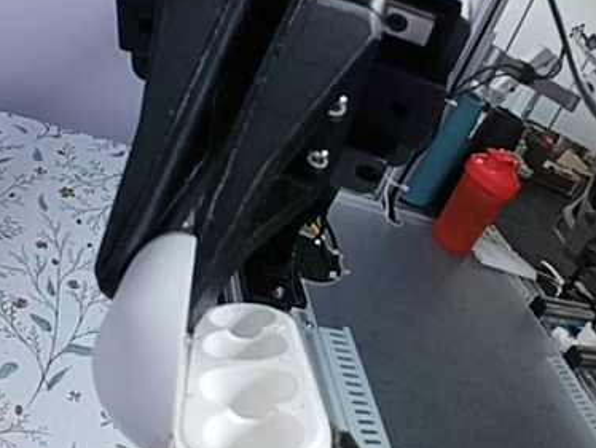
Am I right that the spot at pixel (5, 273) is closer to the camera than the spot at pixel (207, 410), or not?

nope

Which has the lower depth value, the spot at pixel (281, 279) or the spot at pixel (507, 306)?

the spot at pixel (281, 279)

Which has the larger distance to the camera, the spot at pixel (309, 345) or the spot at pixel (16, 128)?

the spot at pixel (16, 128)

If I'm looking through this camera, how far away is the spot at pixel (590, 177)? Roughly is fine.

roughly 2504mm

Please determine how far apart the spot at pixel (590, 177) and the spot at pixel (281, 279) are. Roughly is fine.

roughly 2468mm

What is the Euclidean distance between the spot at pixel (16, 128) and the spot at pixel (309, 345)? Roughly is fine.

roughly 438mm

